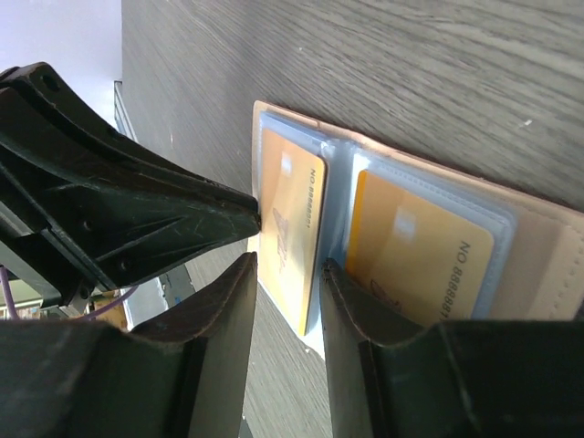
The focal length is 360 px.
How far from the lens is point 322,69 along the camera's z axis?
0.149 m

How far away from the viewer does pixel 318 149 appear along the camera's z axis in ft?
0.451

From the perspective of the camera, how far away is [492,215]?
0.292 feet

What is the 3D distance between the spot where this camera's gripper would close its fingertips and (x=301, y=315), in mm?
32

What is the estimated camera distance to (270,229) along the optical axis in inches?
7.03

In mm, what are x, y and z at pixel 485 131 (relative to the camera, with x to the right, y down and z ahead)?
(51, -23, 94)

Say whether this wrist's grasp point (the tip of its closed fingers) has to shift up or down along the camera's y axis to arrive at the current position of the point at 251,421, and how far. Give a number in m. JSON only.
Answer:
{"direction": "down", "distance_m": 0.131}

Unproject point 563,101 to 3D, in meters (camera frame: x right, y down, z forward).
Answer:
(0.060, -0.026, 0.079)

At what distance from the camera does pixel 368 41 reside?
126 millimetres

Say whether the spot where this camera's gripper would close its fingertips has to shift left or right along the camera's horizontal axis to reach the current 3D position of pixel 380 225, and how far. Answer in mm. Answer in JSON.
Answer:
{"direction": "right", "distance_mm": 32}

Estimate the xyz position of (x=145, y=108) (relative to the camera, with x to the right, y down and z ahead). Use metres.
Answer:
(-0.190, -0.142, 0.457)

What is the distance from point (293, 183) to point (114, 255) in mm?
98

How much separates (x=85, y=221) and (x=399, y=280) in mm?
140

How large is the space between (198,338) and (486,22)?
0.102 meters

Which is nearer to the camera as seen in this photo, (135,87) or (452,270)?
(452,270)

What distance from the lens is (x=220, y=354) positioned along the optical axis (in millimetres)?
73

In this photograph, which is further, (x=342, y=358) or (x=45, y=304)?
(x=45, y=304)

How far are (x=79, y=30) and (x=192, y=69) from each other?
0.432 meters

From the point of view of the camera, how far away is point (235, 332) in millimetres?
92

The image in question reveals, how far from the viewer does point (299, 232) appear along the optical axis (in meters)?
0.153

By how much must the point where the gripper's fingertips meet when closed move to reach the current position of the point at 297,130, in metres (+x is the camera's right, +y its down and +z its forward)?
(0.004, -0.055, 0.001)

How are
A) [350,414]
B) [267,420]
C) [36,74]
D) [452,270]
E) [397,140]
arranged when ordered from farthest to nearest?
[267,420], [36,74], [397,140], [452,270], [350,414]

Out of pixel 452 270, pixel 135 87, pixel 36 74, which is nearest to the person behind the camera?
pixel 452 270

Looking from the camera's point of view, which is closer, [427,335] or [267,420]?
[427,335]

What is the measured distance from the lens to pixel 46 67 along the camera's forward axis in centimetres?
15.4

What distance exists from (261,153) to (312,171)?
0.048 meters

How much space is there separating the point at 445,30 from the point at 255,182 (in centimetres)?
11.9
